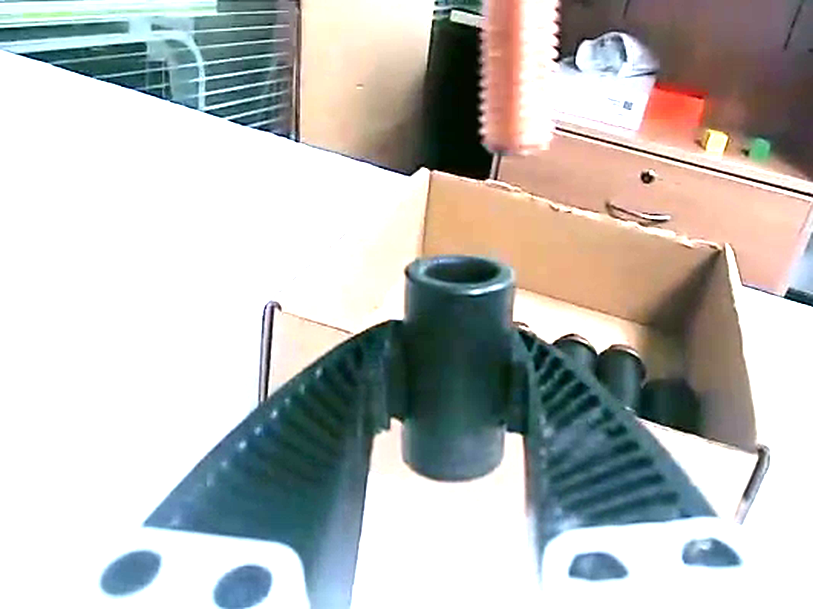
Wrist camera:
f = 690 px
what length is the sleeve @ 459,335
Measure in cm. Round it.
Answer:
4
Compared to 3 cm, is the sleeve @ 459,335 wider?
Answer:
no
